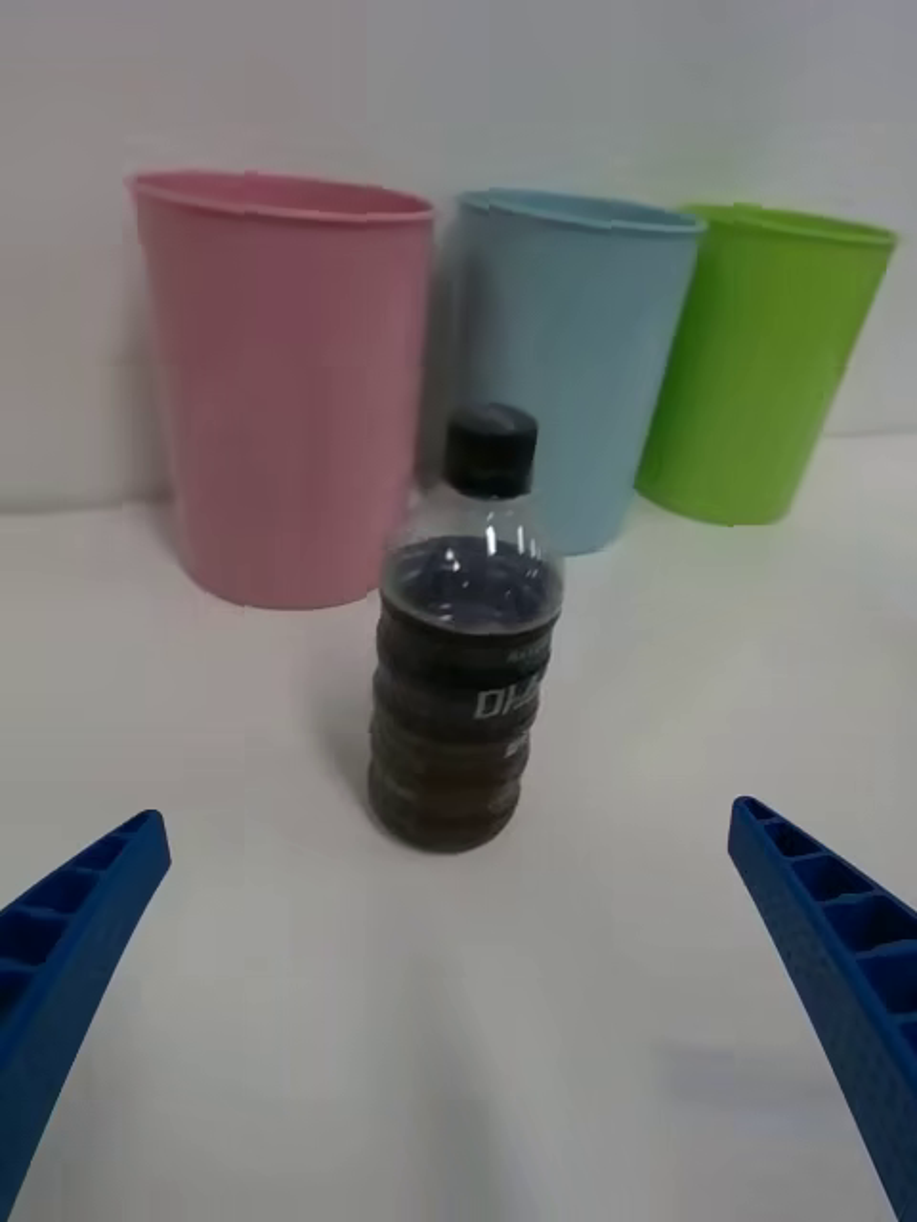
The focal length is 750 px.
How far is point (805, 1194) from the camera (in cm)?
22.4
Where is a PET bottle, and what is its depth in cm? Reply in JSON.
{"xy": [463, 661], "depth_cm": 26.1}
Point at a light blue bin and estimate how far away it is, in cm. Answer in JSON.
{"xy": [562, 361], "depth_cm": 46.9}
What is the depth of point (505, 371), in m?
0.485
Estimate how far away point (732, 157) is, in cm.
59.2
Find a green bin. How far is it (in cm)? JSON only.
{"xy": [765, 361], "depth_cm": 55.0}
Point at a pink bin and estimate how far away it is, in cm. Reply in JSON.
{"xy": [283, 382], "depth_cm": 38.3}
